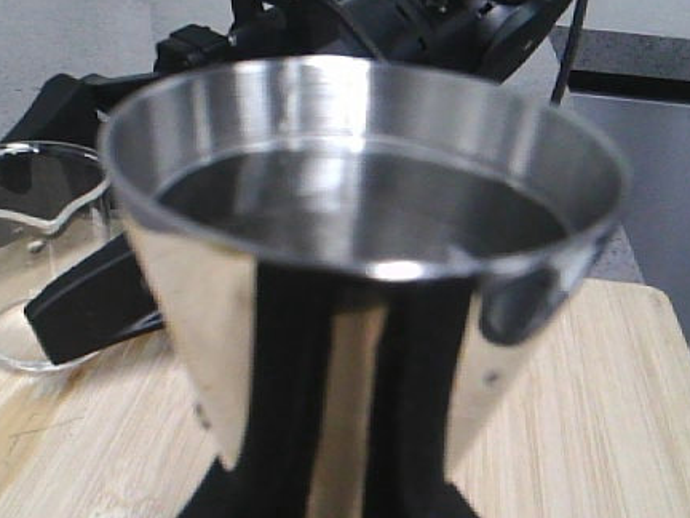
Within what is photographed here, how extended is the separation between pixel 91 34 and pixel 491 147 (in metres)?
0.593

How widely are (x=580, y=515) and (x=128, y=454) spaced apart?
13.0 cm

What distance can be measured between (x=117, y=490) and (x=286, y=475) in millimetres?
164

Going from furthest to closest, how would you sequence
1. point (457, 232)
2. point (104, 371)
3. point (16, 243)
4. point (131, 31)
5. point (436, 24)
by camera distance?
1. point (131, 31)
2. point (436, 24)
3. point (104, 371)
4. point (16, 243)
5. point (457, 232)

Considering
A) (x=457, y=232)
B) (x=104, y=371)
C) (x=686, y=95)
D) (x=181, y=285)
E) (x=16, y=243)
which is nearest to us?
(x=181, y=285)

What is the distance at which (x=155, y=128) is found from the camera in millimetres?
80

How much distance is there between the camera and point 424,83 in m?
0.093

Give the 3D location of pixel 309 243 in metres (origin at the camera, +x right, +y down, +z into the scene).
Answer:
(-0.004, -0.002, 0.090)

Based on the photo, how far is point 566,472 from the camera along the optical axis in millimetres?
236

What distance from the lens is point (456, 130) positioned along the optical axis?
92 millimetres

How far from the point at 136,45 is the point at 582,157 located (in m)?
0.572

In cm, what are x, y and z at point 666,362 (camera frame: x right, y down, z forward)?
(11.4, 3.7, 28.3)

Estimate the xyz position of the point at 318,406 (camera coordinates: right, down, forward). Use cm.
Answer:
(-0.2, 1.1, 6.1)

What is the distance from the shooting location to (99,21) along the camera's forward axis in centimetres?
64.9

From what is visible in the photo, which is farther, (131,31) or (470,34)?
(131,31)

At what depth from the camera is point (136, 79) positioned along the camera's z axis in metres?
0.296

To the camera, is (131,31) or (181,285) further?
(131,31)

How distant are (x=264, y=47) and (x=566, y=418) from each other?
0.537 ft

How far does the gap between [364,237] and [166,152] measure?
0.025 m

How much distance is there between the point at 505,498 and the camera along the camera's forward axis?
0.740ft

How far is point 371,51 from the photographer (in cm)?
28.7

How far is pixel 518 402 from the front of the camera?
0.261m

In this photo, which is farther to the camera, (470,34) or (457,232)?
(470,34)
